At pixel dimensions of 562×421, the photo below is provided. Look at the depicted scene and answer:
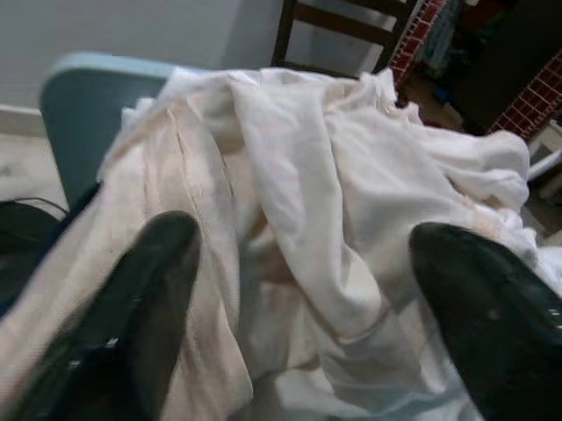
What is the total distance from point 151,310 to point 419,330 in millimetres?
76

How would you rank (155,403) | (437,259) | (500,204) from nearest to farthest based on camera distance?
(155,403), (437,259), (500,204)

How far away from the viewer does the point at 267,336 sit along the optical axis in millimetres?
119

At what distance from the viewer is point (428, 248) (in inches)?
3.69

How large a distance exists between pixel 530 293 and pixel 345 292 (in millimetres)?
44

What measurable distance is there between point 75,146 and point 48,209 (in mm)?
761

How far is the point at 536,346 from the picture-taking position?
61 millimetres

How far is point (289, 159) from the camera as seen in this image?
0.118m

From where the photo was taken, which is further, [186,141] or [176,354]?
[186,141]

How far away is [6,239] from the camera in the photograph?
2.691 ft

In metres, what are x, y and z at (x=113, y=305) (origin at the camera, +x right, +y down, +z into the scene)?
(-0.030, 0.017, 0.062)

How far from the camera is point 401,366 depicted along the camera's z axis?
105 mm

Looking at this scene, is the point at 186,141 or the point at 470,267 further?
the point at 186,141

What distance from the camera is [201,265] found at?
4.01 inches

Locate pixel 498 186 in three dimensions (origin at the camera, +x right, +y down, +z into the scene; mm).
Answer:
(116, -14, 190)

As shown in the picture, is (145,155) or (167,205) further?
(145,155)

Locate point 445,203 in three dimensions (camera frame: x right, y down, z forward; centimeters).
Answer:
(5.2, -0.2, 11.3)

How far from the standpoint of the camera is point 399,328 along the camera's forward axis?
0.103 metres

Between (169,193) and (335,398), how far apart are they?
8.6 cm

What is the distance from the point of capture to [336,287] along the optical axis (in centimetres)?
9.7

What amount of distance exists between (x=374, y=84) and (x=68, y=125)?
9.03 inches

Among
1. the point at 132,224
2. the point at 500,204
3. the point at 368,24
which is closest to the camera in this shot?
the point at 132,224

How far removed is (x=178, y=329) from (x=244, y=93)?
9.4 centimetres
